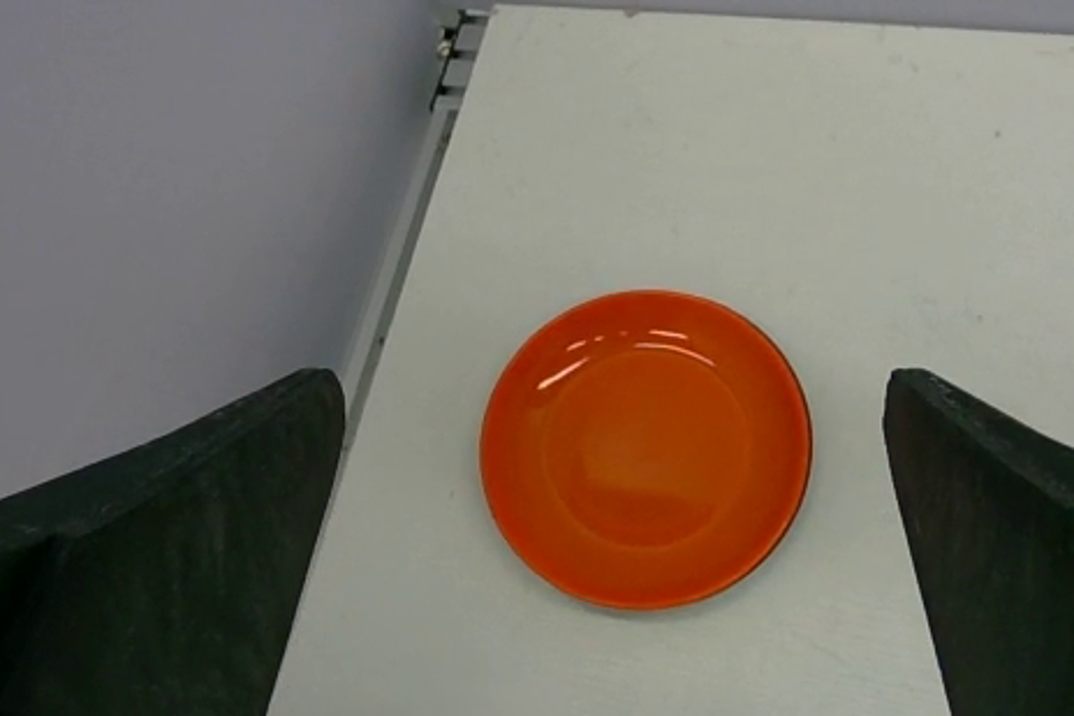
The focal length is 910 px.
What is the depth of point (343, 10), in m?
0.49
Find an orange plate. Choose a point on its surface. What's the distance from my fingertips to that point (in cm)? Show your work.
Where the fingertips would meet: pixel (609, 390), depth ≈ 14.9 cm
Orange plate: pixel (646, 446), depth ≈ 42.5 cm
Forward = object depth - fingertip depth = 42.5 - 14.9 = 27.6 cm
Right of the fingertips ≈ 0.7 cm
Down from the fingertips ≈ 5.6 cm
Total distance = √(forward² + right² + down²) = √(27.6² + 0.7² + 5.6²) = 28.2 cm
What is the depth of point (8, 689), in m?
0.07
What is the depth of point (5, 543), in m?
0.08
